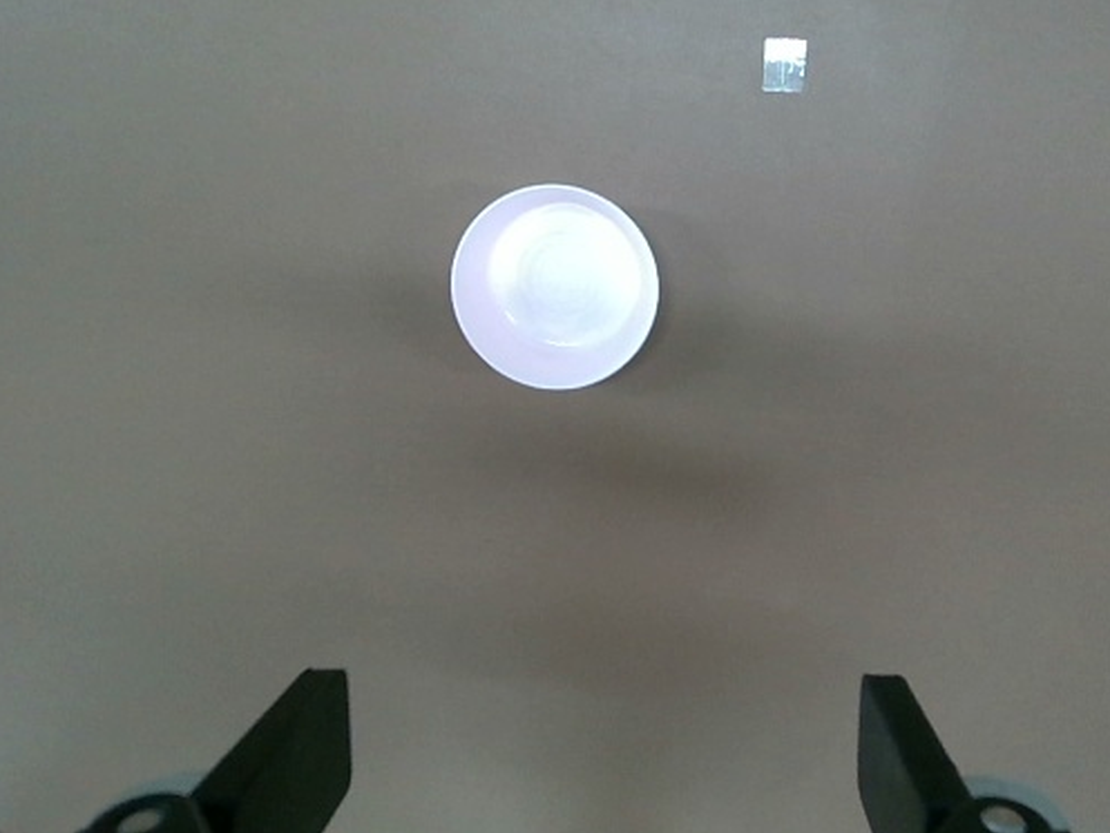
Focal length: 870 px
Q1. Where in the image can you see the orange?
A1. I don't see an orange.

Q2. Would the pale pink bowl make it through a 9.3 inches-wide passage? Return a boolean.
A2. true

